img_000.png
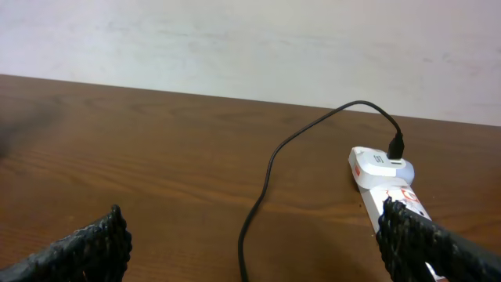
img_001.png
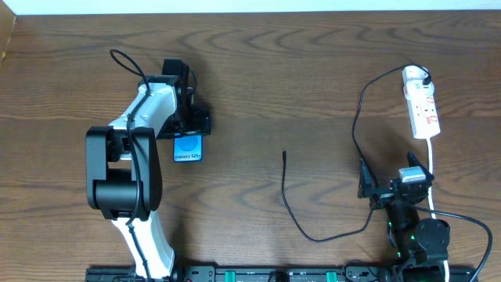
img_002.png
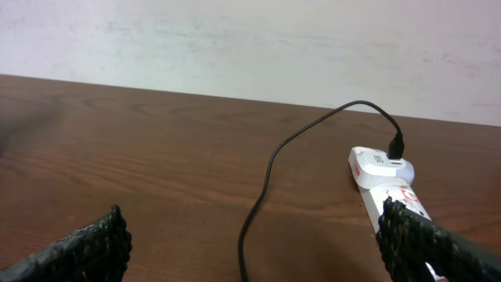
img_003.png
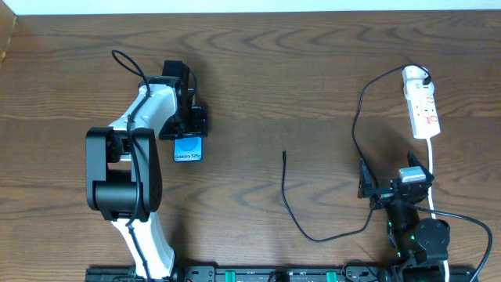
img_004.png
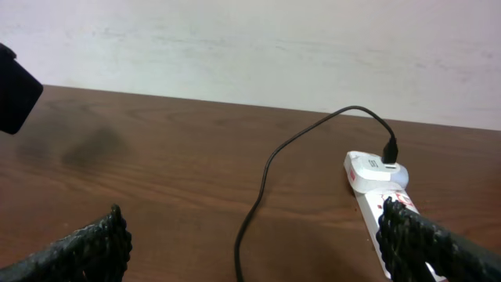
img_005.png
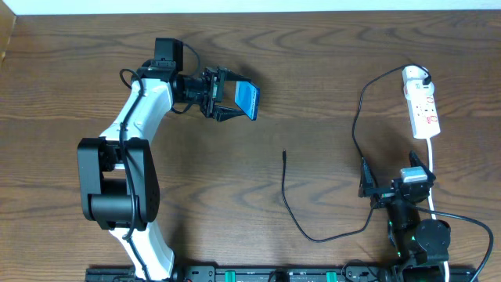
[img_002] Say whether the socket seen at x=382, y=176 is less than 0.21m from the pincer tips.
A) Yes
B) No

B) No

